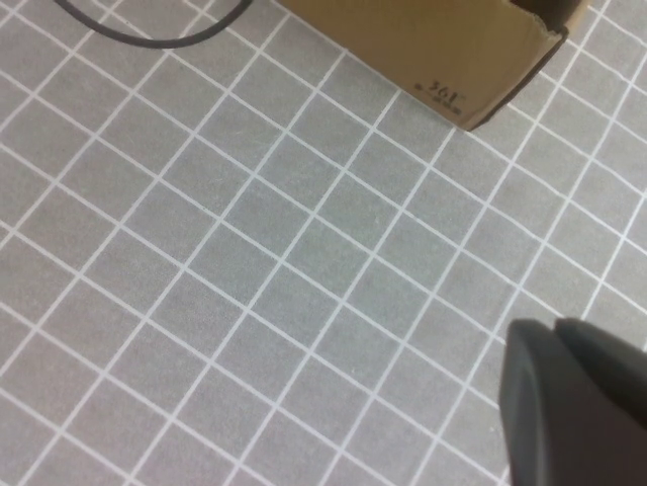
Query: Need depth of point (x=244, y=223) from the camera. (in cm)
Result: 39.8
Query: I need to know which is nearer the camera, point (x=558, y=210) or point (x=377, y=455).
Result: point (x=377, y=455)
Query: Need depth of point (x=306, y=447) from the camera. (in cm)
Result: 37.1
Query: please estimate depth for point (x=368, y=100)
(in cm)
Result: 43.5
